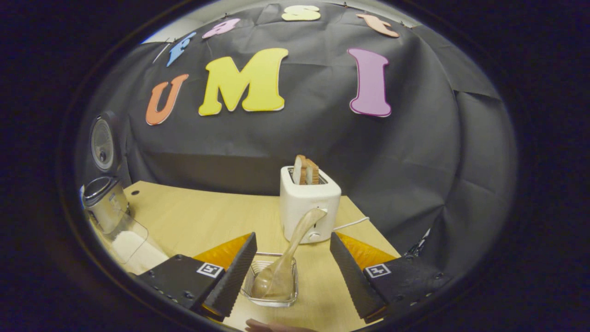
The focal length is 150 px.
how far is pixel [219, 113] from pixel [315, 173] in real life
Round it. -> ~43 cm
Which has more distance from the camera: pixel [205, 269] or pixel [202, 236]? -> pixel [202, 236]
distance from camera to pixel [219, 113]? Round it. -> ~46 cm
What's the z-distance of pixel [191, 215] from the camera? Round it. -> ~41 cm
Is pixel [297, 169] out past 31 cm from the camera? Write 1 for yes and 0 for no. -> 1
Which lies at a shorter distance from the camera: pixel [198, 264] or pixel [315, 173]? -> pixel [198, 264]
